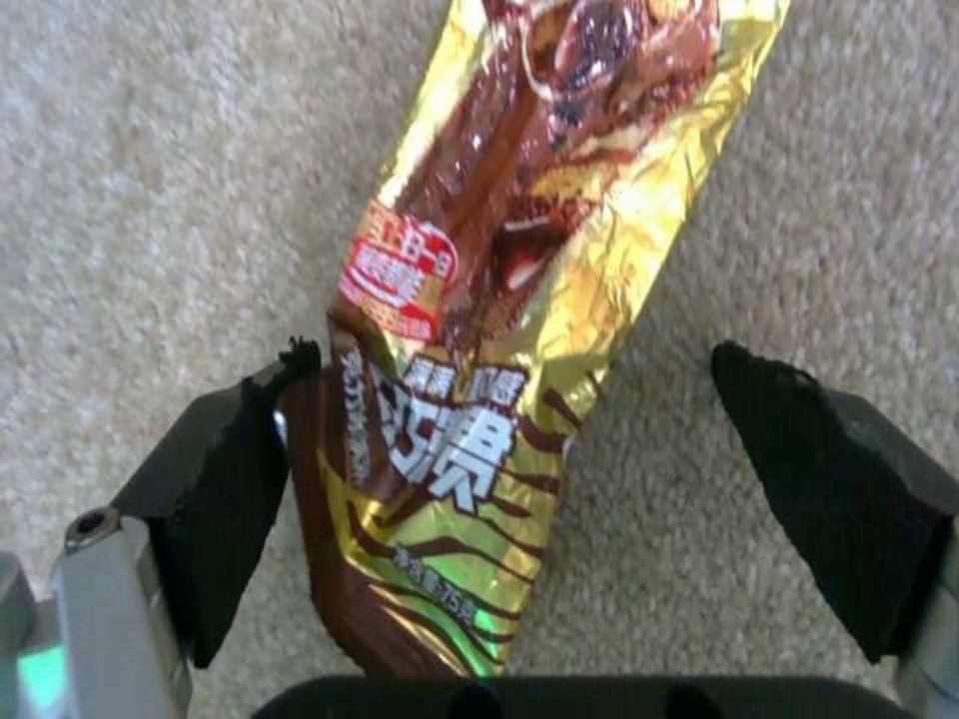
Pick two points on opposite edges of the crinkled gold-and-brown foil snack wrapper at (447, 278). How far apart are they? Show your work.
Actual span ≈ 5.9 cm
Edges: (353, 238), (614, 351)
Apparent span = √((614 − 353)² + (351 − 238)²) = 284 px
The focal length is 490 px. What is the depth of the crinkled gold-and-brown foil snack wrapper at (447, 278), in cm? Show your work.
Distance = focal length × actual span / apparent span = 490 × 5.9 / 284 = 10.2 cm
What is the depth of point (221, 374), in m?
0.13
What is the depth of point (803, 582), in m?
0.11
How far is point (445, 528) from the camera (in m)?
0.10
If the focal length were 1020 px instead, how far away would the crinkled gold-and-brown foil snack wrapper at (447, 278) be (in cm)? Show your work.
Distance = focal length × actual span / apparent span = 1020 × 5.9 / 284 = 21.2 cm
